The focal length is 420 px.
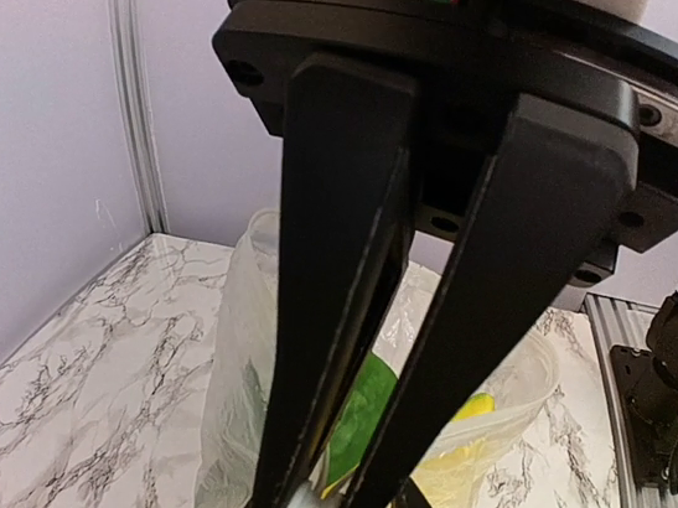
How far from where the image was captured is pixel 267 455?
0.207 ft

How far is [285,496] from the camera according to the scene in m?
0.064

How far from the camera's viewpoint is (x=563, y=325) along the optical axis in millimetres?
493

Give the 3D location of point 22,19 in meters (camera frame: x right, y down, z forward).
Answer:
(-0.396, -0.306, 0.369)

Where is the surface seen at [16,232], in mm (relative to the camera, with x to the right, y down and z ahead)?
(-423, -35, 437)

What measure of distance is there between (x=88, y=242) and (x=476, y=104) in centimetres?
65.1

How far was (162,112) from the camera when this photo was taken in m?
0.603

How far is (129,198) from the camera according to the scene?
2.110 feet

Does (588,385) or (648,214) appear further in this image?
(588,385)

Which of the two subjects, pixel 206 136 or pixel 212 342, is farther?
pixel 206 136

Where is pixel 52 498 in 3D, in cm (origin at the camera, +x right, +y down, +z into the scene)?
(-26.1, 21.8, 27.1)

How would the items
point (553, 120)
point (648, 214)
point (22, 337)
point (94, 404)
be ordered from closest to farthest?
1. point (553, 120)
2. point (648, 214)
3. point (94, 404)
4. point (22, 337)

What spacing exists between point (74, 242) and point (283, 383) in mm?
616

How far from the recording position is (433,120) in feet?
0.213

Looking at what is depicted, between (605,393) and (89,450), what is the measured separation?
555 mm

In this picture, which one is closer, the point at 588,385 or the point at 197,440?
the point at 197,440

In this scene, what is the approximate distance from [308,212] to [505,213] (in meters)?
0.027

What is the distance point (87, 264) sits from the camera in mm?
571

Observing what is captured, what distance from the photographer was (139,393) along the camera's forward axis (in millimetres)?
390

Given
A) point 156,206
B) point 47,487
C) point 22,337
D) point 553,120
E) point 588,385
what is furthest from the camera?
point 156,206

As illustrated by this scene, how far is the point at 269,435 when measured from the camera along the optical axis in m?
0.063

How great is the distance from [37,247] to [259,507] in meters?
0.574

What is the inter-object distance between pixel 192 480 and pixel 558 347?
1.419ft
